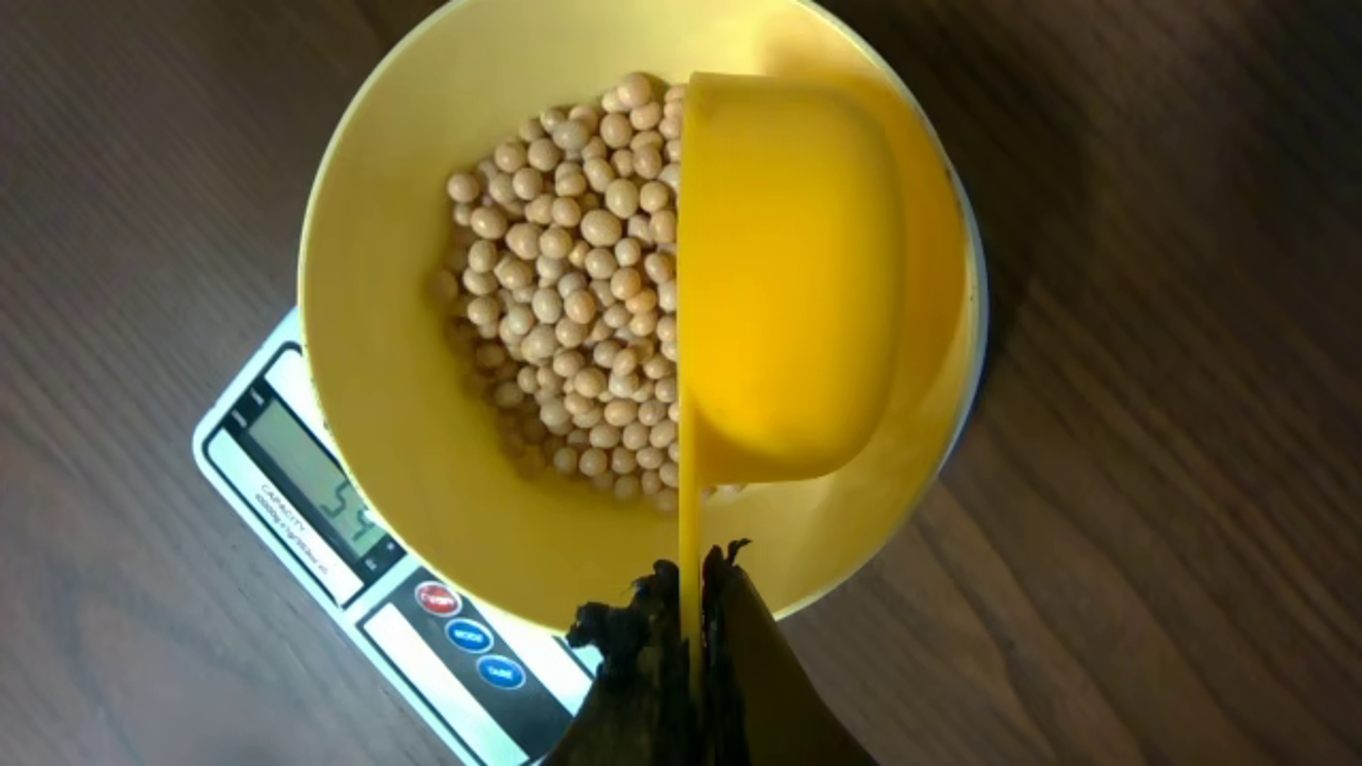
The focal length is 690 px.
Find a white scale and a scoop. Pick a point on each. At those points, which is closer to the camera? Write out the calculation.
White scale: pixel (490, 677), depth ~ 20.6 cm
Scoop: pixel (792, 215), depth ~ 8.4 cm
Depths: 8.4 < 20.6
Closer: scoop
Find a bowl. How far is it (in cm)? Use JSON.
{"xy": [533, 541], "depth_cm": 14.6}
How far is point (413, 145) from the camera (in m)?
0.13
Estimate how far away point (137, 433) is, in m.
0.23
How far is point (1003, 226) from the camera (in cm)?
18.4
